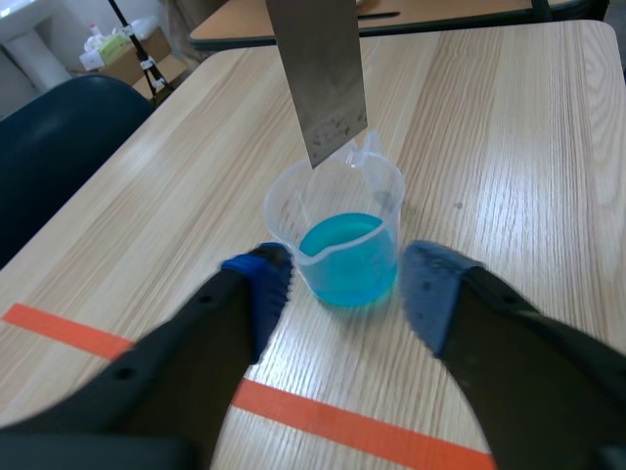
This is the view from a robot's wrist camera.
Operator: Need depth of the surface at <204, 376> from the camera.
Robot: 9 cm.
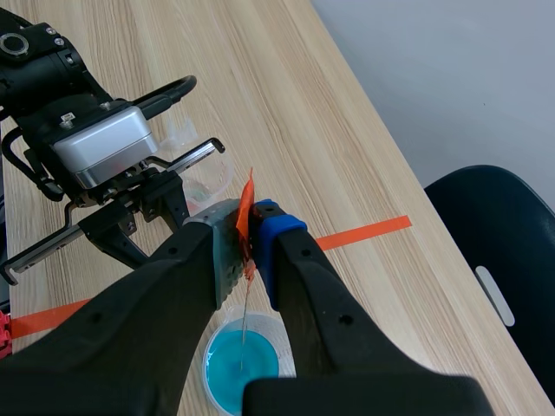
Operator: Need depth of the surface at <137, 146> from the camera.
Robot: 17 cm.
